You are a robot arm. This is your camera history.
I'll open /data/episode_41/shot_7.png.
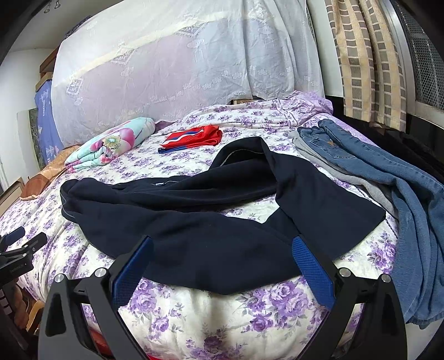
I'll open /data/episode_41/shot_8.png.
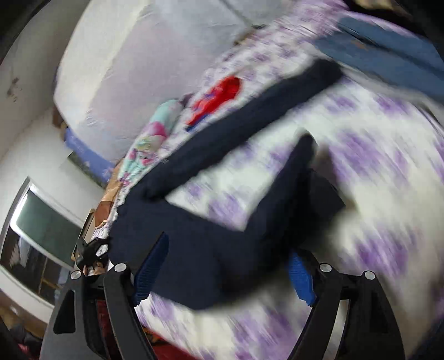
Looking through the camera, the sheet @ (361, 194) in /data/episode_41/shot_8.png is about 3.9 inches away.
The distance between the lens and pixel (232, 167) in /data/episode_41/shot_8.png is 10.0 inches.
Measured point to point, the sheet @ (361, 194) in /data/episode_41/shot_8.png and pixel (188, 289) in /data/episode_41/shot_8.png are 6.7 inches apart.
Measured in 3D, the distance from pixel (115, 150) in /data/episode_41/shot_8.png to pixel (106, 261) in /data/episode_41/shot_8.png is 41.1 inches.
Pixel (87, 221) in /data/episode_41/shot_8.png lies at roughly 57.1 inches from the camera.
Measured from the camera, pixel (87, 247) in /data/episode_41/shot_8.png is 14.8 inches away.
